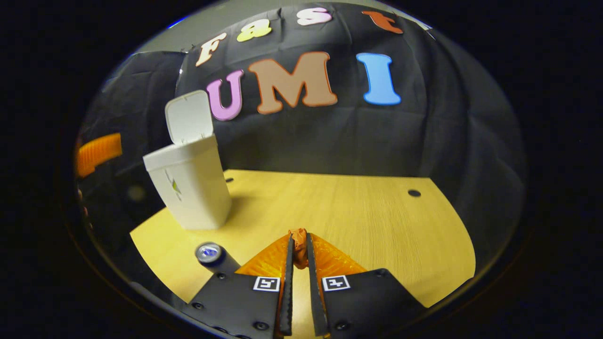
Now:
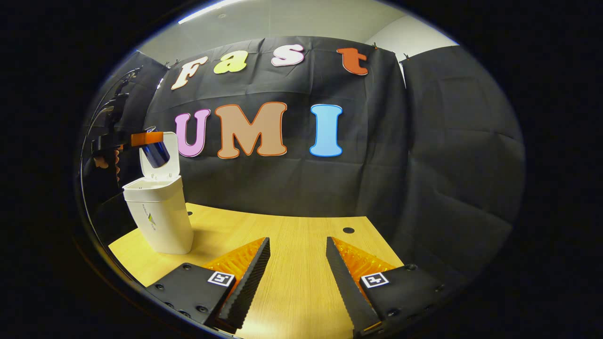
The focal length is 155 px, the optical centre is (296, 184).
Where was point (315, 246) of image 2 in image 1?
[378, 211]
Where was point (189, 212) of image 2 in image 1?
[228, 179]
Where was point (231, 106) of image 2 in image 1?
[265, 61]
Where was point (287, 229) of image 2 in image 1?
[342, 192]
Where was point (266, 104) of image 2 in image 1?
[306, 54]
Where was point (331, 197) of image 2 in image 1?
[392, 153]
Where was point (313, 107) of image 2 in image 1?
[358, 56]
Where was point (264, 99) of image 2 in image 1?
[302, 51]
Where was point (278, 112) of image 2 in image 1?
[321, 61]
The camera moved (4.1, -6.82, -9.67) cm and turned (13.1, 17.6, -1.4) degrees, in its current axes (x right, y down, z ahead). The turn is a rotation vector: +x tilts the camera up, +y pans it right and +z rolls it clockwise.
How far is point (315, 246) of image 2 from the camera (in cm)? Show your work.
Same point in image 1: (378, 211)
Lens distortion: too large to triangulate
Depth by eye ≈ 52.5 cm
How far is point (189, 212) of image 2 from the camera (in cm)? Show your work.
Same point in image 1: (228, 179)
Lens distortion: too large to triangulate
Depth by eye ≈ 69.5 cm
